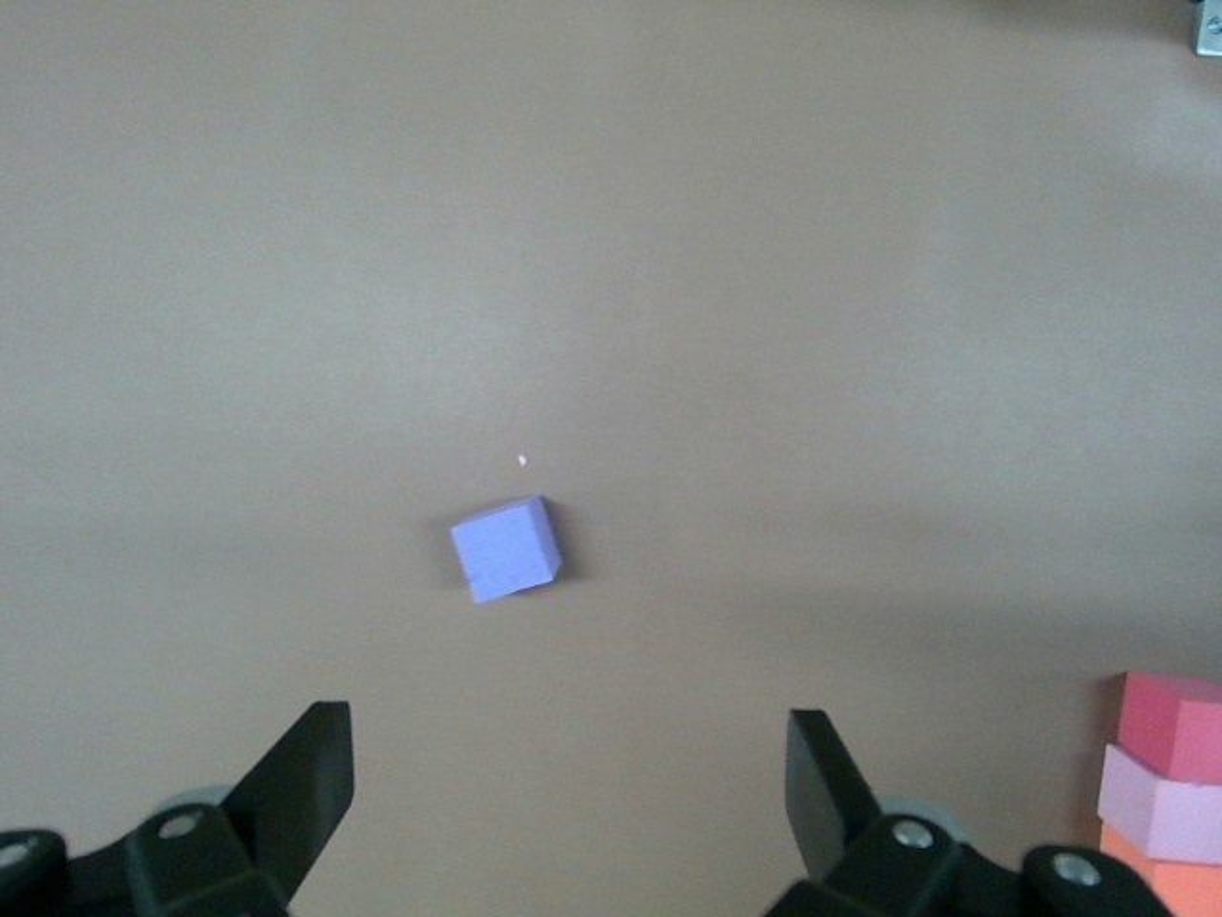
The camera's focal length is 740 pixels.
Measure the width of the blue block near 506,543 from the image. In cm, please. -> 6.9 cm
